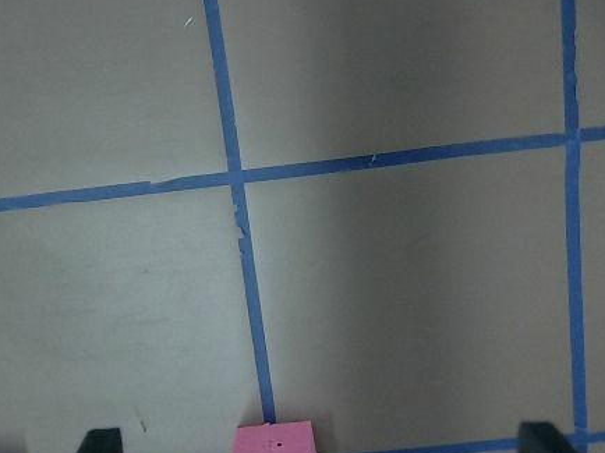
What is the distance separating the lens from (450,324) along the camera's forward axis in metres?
0.499

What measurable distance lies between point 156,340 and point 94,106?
0.185 m

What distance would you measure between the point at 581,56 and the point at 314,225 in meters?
0.218

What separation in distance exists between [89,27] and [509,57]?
294mm

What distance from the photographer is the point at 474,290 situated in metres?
0.492

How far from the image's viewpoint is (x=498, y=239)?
483 mm

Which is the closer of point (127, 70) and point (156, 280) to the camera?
point (127, 70)

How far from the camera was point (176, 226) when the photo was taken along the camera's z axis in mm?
479

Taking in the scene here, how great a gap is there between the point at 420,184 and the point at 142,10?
233 millimetres

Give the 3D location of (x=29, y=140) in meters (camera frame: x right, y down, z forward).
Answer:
(-0.200, -0.064, 0.464)

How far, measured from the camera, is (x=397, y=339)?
501mm

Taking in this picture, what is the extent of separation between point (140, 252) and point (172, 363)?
9.2 centimetres

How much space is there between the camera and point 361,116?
1.512 feet

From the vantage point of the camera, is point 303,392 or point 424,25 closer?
point 424,25

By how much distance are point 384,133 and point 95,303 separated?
0.254m

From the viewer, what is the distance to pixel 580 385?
511mm

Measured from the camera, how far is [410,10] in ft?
1.457

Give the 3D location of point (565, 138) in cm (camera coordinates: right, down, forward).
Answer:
(18.5, -6.2, 46.6)

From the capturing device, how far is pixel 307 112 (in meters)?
0.459

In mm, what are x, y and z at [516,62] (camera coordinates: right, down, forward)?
(148, -114, 453)

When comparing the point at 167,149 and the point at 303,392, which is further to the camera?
the point at 303,392
